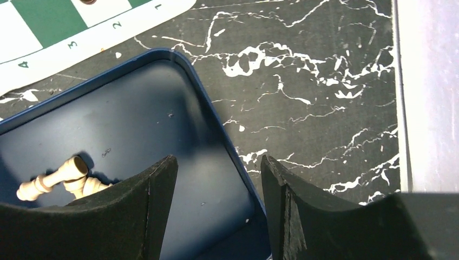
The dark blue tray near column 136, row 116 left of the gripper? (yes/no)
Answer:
yes
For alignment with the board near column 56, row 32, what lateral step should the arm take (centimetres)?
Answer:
left: 12.4 cm
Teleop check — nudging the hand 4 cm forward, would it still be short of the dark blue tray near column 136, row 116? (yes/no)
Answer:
yes
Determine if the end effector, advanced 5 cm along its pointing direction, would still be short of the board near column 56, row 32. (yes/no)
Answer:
yes
